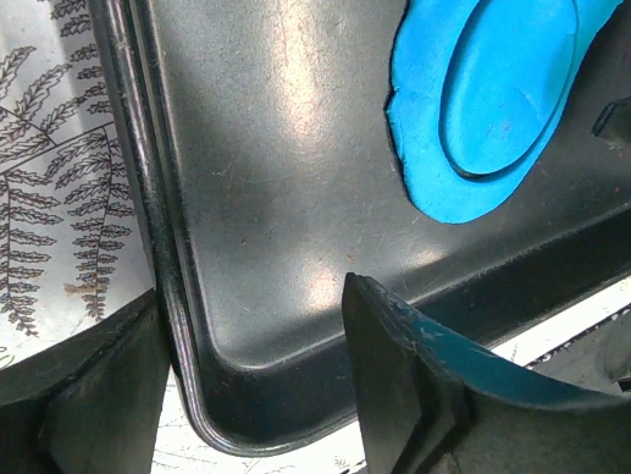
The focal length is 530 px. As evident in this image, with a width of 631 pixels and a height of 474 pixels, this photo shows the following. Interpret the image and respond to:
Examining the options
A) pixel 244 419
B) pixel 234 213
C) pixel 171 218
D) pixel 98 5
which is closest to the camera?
pixel 98 5

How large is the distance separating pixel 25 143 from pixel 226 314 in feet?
0.26

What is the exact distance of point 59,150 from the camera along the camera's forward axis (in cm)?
11.5

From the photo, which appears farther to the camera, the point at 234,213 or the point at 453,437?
the point at 234,213

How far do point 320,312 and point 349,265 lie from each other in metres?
0.02

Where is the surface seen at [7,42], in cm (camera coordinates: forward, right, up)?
(10.0, -6.3, 4.0)

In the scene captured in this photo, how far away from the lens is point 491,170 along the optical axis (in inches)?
7.56

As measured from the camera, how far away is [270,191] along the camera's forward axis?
152 mm

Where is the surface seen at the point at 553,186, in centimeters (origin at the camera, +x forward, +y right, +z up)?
(22.6, 9.8, 2.1)

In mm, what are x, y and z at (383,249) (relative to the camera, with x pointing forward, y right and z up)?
(189, 24, -4)

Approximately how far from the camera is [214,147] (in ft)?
0.45

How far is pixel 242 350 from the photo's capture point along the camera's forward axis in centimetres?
17.5

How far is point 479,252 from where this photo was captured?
0.723 feet

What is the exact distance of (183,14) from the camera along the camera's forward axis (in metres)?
0.12

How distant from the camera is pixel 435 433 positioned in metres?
0.07

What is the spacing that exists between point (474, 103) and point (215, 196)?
0.09 metres

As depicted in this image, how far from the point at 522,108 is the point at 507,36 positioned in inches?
1.14

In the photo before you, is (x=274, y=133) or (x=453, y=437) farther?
(x=274, y=133)

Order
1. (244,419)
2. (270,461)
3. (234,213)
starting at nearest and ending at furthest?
1. (234,213)
2. (244,419)
3. (270,461)

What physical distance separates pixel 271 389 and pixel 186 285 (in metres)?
0.06

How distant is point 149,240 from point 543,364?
25.0 centimetres

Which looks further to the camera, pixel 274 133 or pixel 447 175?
pixel 447 175

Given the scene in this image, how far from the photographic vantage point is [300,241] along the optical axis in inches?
6.59
